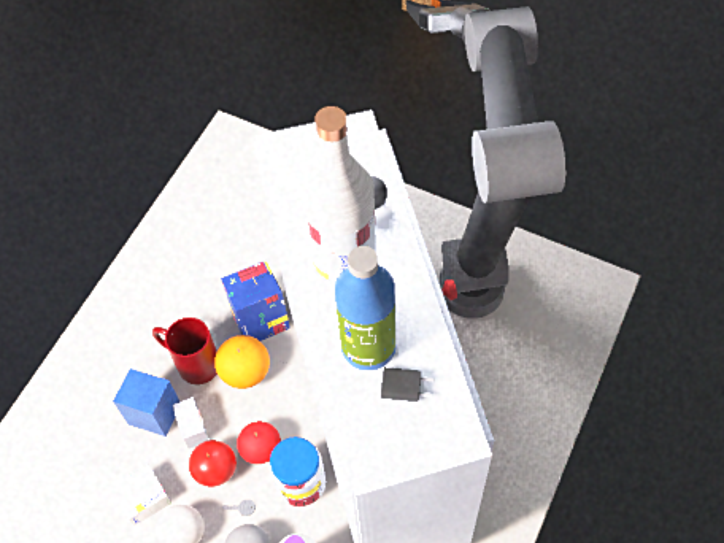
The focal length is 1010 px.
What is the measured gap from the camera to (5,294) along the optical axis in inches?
97.34

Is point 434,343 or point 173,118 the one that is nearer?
point 434,343

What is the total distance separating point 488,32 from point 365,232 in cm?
49.7

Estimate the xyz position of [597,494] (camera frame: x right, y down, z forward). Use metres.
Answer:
(0.516, 0.490, 2.179)

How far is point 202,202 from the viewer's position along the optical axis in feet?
5.878

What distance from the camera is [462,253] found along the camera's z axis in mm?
1514

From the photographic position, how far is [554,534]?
2.140 m

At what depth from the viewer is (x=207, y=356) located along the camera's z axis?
5.128 feet

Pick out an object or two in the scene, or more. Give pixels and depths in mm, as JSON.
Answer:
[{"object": "block", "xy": [191, 423], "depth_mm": 1541}, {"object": "bottle", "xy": [335, 200], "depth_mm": 1042}, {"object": "box", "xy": [140, 494], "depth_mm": 1500}]

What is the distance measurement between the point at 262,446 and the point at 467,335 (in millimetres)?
379

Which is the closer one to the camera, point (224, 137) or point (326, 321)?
point (326, 321)

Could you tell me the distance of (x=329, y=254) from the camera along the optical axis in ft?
3.694

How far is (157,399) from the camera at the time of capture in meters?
1.511

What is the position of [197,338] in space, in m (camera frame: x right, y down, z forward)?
(-0.257, 0.107, 1.626)

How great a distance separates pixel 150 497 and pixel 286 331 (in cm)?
33.9

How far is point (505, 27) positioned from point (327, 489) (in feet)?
2.398

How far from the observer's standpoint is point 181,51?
2.822 meters

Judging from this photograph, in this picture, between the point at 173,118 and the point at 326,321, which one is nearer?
the point at 326,321
